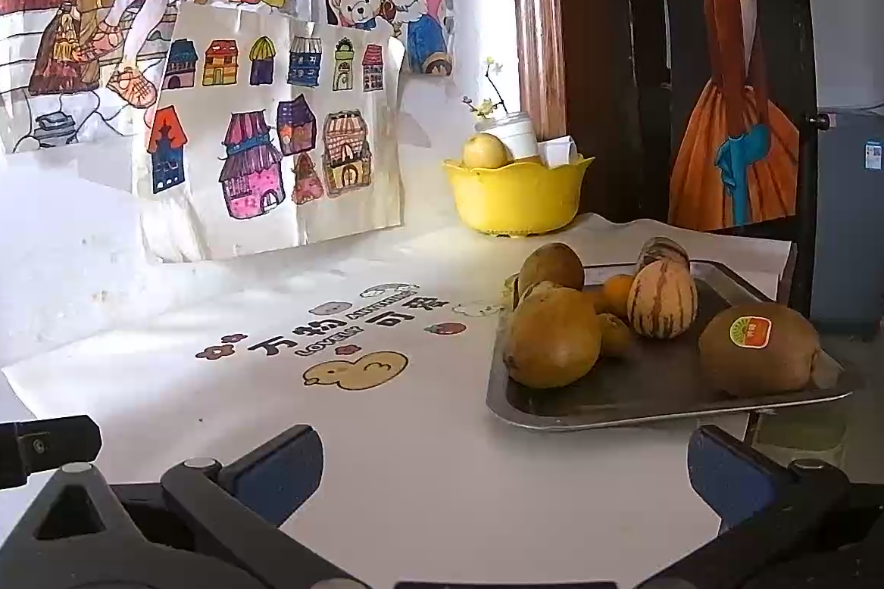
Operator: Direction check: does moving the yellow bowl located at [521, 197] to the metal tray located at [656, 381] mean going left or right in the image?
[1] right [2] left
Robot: 1
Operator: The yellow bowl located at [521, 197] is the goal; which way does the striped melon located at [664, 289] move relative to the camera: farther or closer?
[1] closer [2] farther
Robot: 2
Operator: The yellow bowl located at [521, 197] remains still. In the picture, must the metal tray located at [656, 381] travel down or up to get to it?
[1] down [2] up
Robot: 2
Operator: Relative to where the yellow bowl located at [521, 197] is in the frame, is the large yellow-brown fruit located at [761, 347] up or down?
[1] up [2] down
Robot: 2
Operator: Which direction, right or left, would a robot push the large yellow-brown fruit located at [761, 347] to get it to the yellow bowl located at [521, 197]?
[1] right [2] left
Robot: 2
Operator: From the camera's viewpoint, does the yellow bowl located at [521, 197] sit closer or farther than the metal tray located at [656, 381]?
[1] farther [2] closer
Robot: 1
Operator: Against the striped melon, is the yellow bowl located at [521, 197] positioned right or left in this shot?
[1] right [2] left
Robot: 2
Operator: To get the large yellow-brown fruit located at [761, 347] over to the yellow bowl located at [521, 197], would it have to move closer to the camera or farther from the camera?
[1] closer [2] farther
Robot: 2
